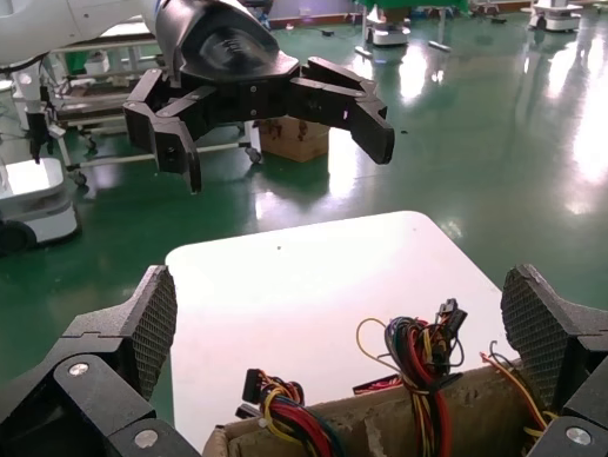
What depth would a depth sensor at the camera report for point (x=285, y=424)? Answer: About 359 mm
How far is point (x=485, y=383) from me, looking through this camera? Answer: About 389 mm
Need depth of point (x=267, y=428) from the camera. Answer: About 368 mm
